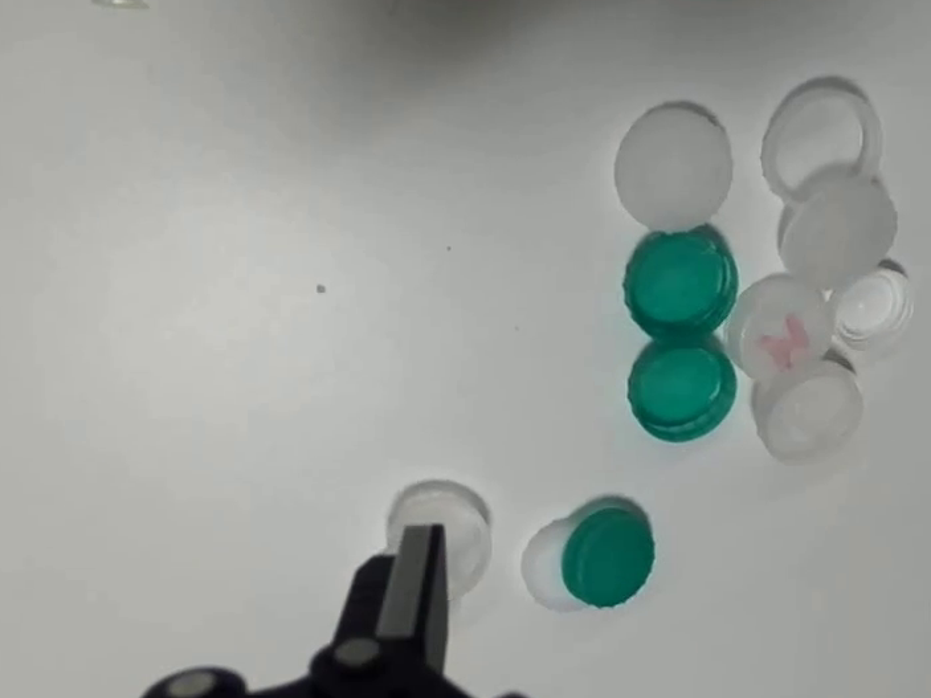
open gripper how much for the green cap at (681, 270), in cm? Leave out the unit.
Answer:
4.0
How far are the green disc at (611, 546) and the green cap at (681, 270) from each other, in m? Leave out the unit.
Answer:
0.111
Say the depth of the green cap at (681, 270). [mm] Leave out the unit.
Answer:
324
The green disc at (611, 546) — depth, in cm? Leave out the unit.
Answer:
36.0
